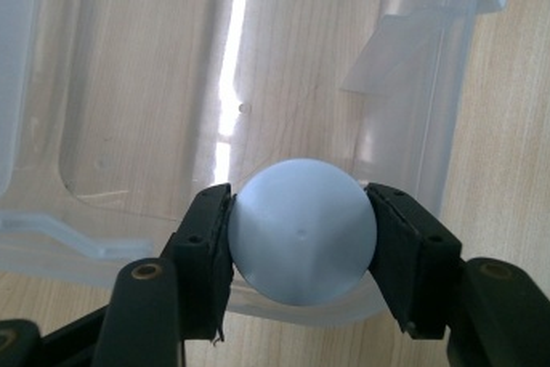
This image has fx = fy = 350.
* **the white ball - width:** 1.4 inches
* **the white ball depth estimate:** 3.1 inches
